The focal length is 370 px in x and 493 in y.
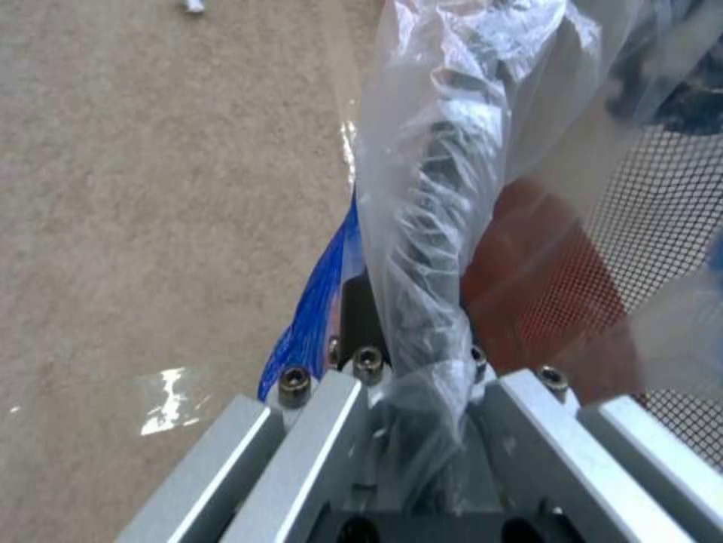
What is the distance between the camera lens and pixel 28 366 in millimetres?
333

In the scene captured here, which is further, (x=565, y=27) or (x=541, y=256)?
(x=541, y=256)

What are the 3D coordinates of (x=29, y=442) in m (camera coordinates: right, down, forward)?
(-0.288, 0.110, 0.317)

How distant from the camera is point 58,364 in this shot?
1.111 ft

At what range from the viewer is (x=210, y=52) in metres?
0.48

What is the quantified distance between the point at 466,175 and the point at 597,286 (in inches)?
6.08

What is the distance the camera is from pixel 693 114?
147mm

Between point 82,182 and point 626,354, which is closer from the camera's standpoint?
point 626,354

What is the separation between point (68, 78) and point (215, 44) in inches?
6.69

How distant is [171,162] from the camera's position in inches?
16.70

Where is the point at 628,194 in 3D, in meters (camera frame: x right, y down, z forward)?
(0.131, -0.029, 0.180)

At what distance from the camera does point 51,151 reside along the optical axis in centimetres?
39.7

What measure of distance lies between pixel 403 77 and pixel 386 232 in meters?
0.03

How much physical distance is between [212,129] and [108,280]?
175mm

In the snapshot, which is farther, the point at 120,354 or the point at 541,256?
the point at 120,354

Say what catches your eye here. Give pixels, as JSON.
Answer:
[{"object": "clear bag liner", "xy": [422, 227]}]

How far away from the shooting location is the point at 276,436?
0.271ft

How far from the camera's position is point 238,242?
0.41 metres
